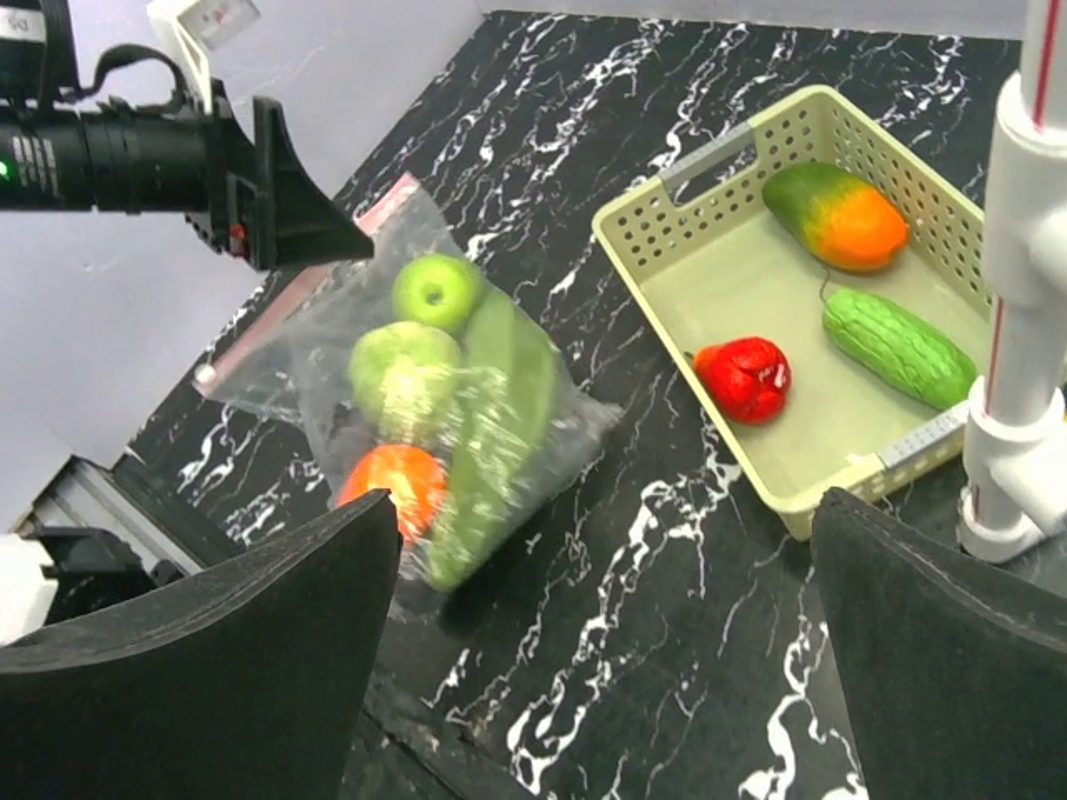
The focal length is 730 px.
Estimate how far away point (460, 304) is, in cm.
55.1
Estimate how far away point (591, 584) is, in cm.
50.2
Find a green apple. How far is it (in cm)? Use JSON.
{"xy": [437, 290], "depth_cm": 55.5}
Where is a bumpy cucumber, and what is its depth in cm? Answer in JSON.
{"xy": [889, 340], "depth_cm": 46.5}
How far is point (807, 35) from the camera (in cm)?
71.0
